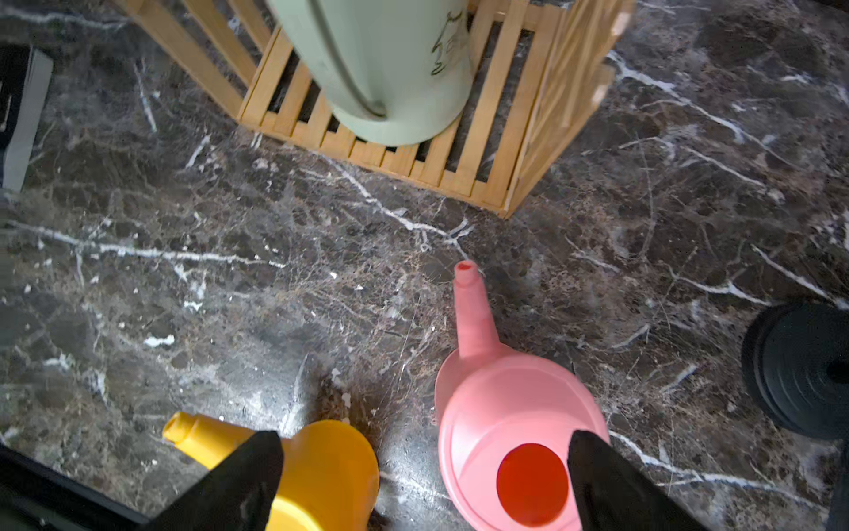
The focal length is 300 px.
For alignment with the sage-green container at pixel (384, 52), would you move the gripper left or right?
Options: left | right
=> left
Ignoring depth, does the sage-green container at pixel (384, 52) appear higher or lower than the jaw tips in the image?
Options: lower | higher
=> higher
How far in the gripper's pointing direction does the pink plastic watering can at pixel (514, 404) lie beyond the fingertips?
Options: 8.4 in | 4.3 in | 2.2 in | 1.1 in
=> 2.2 in
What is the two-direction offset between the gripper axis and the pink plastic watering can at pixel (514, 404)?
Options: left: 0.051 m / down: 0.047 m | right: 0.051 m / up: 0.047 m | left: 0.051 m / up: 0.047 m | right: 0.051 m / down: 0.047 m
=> right: 0.051 m / down: 0.047 m
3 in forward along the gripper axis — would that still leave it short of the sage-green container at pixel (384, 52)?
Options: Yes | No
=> Yes
